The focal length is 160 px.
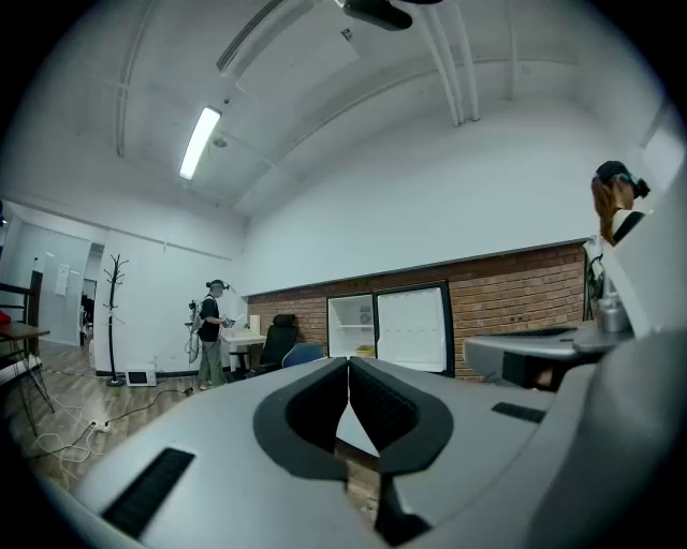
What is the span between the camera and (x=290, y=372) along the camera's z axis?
83 mm

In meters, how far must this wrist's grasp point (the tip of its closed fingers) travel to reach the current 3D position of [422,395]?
0.06

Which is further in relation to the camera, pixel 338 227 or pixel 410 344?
pixel 338 227

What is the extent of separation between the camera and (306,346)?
1511 millimetres

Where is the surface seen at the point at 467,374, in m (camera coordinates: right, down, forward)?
(0.913, 0.741, 0.931)

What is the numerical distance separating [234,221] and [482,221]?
12.867 ft

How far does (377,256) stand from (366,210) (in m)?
0.49

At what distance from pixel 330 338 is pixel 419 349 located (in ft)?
2.11

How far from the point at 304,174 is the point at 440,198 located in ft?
6.62

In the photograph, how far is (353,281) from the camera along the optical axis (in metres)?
1.61

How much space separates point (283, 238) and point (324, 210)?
0.77 metres

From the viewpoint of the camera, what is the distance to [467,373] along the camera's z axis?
93.3 centimetres

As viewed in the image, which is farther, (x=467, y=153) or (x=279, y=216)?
(x=279, y=216)

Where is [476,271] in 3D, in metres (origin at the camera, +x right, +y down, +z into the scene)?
(0.969, -0.033, 1.013)

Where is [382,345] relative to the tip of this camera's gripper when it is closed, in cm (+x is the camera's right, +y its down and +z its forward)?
(20.0, 33.8, 74.5)

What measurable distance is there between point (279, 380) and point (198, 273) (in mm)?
3364

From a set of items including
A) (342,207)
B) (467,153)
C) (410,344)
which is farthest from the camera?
(342,207)

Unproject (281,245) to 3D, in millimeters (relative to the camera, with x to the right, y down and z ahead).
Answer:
(-906, -446, 2196)

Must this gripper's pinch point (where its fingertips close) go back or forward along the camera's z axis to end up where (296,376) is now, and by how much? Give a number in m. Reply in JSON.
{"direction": "back", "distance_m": 0.032}

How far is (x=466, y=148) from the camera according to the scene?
1.01m

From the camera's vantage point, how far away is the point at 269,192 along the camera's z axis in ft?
8.34

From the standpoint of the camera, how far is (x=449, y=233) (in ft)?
3.48

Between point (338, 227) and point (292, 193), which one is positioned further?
point (292, 193)

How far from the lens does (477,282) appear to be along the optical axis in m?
1.00

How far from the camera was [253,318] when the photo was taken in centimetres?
256.0

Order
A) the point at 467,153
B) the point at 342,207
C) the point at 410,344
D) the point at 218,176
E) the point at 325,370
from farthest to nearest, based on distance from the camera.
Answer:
1. the point at 218,176
2. the point at 342,207
3. the point at 467,153
4. the point at 410,344
5. the point at 325,370

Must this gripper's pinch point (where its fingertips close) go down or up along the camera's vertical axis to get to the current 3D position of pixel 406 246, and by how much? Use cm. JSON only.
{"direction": "up", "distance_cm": 29.4}
